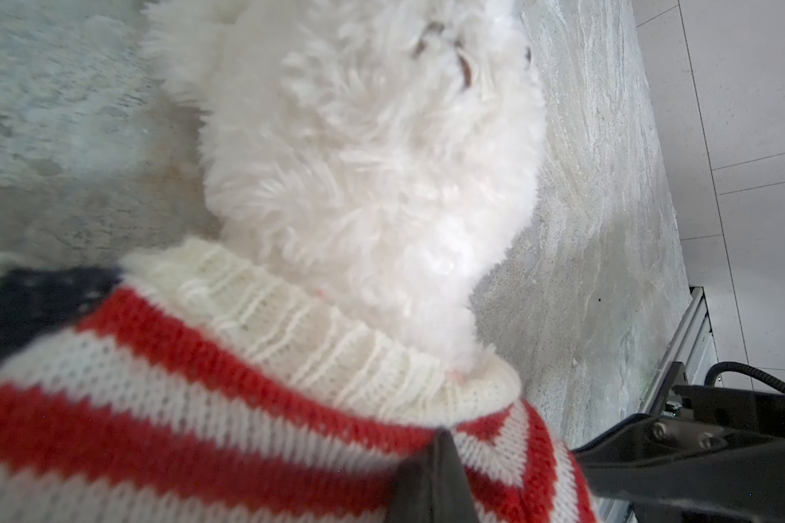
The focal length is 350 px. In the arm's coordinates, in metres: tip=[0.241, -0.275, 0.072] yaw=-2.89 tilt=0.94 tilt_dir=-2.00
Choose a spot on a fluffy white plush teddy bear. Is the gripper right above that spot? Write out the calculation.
Fluffy white plush teddy bear: at (353, 65)
Where the gripper would land: (316, 407)
Gap right in the picture ≈ -0.034 m (measured parallel to the ground, though from here the point appears right of the landing spot)
Gap up in the picture ≈ 0.083 m
Picture right, in the arm's axes = (cos(yaw), sin(yaw)) = (cos(-2.89), sin(-2.89)) = (-0.969, -0.249)
Picture up, in the arm's axes = (-sin(yaw), cos(yaw)) = (0.249, -0.969)
Move = gap right × picture right + gap up × picture up = -0.034 × (-0.969, -0.249) + 0.083 × (0.249, -0.969) = (0.054, -0.072) m
Goal = tip + move = (0.241, -0.275) + (0.054, -0.072) = (0.295, -0.347) m
Length of the move = √(0.054² + (-0.072)²) = 0.090 m
Lined up (within 0.02 m)? 0.090 ≥ 0.02, so no
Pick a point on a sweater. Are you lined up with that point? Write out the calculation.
Sweater: at (216, 410)
Where the gripper would land: (316, 407)
Gap right in the picture ≈ -0.051 m
Gap up in the picture ≈ 0.016 m
Picture right, in the arm's axes = (cos(yaw), sin(yaw)) = (cos(-2.89), sin(-2.89)) = (-0.969, -0.249)
Picture up, in the arm's axes = (-sin(yaw), cos(yaw)) = (0.249, -0.969)
Move = gap right × picture right + gap up × picture up = -0.051 × (-0.969, -0.249) + 0.016 × (0.249, -0.969) = (0.053, -0.003) m
Goal = tip + move = (0.241, -0.275) + (0.053, -0.003) = (0.294, -0.278) m
Length of the move = √(0.053² + (-0.003)²) = 0.053 m
Lined up (within 0.02 m)? 0.053 ≥ 0.02, so no
